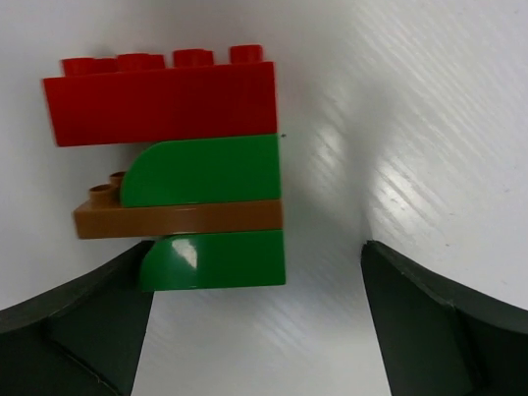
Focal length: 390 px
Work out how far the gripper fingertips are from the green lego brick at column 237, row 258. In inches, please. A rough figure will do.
1
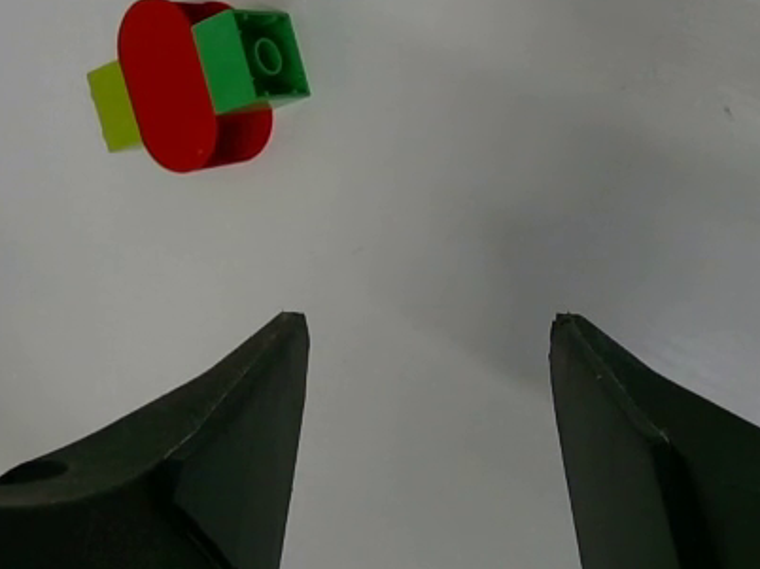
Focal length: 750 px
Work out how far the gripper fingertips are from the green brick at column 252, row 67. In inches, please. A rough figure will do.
6
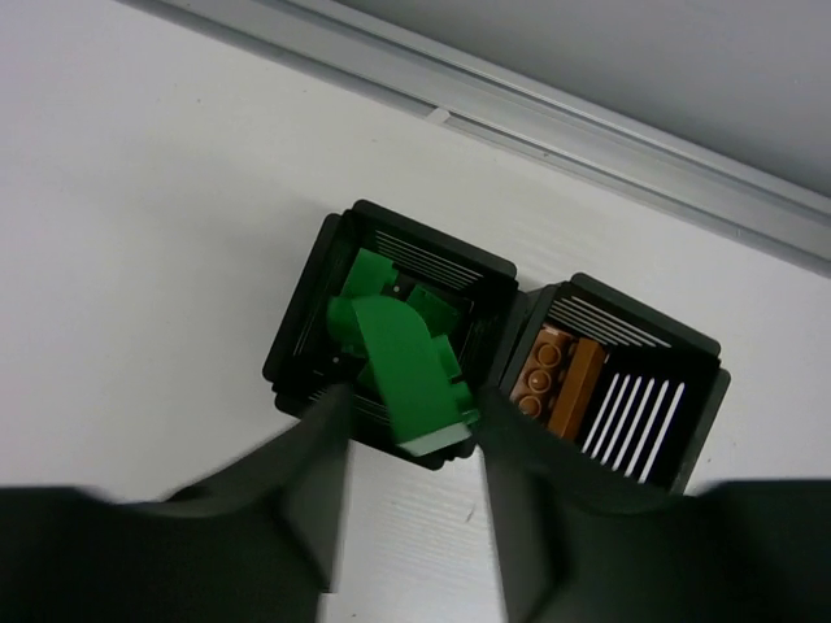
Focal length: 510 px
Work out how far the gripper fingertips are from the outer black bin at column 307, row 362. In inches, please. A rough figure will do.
4
